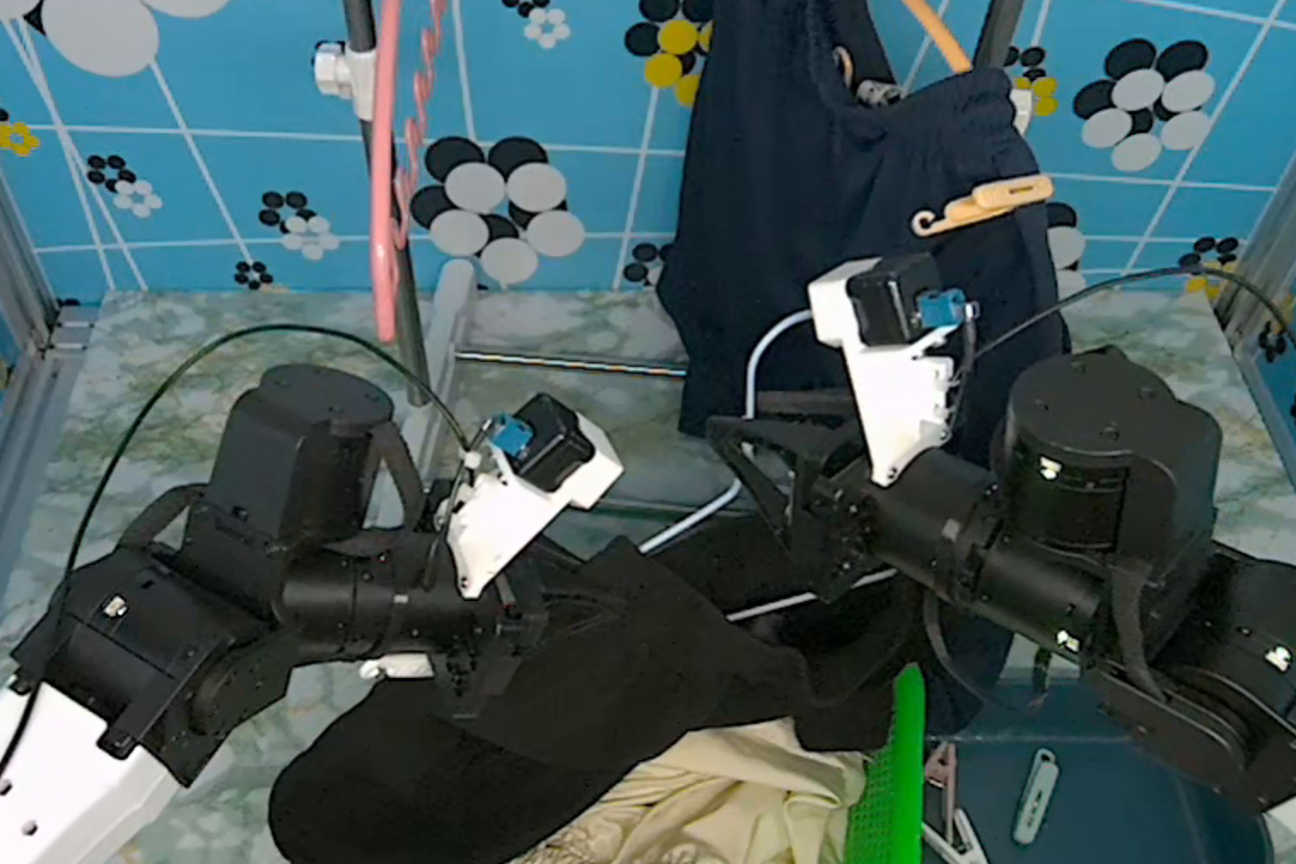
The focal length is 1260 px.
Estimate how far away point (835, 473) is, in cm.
54.2
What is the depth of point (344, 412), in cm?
51.6
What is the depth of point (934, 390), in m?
0.524
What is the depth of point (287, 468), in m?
0.488
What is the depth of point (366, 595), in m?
0.550
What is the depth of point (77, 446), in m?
1.132
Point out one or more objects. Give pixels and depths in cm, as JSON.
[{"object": "mint green clothespin", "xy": [1039, 798], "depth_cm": 89.0}, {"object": "pink plastic hanger", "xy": [385, 250], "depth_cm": 70.9}, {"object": "white metal clothes rack", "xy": [431, 294], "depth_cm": 119.1}]
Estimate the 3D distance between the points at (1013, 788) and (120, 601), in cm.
69.0
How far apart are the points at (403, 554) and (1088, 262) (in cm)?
90.0
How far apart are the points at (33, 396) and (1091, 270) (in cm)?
103.4
